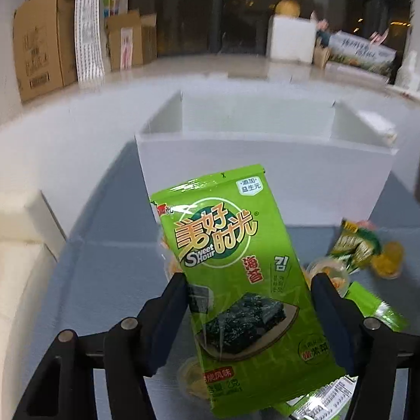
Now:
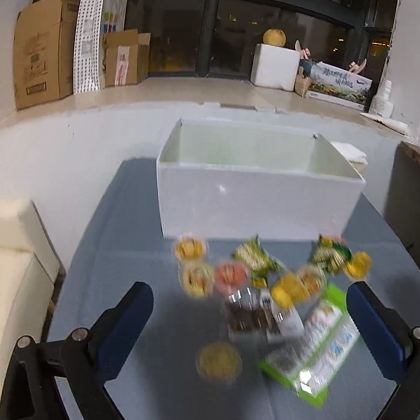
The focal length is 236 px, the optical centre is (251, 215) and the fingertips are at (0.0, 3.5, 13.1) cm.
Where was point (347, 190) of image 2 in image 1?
[374, 161]
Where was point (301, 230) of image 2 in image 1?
[320, 213]
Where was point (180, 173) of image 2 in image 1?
[167, 145]
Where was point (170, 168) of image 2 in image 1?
[152, 138]
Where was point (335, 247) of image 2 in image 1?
[361, 234]
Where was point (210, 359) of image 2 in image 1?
[196, 376]
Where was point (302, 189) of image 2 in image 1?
[320, 160]
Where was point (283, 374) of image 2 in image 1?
[283, 399]
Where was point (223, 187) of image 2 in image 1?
[221, 160]
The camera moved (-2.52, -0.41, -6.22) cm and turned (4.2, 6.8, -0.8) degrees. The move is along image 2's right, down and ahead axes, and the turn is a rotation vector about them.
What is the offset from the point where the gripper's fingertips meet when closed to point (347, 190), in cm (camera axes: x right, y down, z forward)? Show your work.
In image 1: (374, 161)
Lens distortion: too large to triangulate
Estimated depth ≈ 31.1 cm
Right of the camera ≈ 13.4 cm
Down from the camera ≈ -3.5 cm
Offset = (right, down, depth) − fingertips = (13.4, -3.5, 31.1) − (0.0, 3.5, 13.1) = (13.4, -7.0, 18.0) cm
Between the fingers? no
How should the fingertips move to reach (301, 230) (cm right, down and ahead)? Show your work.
In image 1: (320, 213)
Lens distortion: too large to triangulate
Estimated depth ≈ 35.2 cm
Right of the camera = (x − centre x) × depth / focal length = (301 − 251) × 35.2 / 236 = 7.5 cm
Down from the camera = (y − centre y) × depth / focal length = (230 − 215) × 35.2 / 236 = 2.2 cm
Offset = (right, down, depth) − fingertips = (7.5, 2.2, 35.2) − (0.0, 3.5, 13.1) = (7.5, -1.3, 22.1) cm
Between the fingers? no
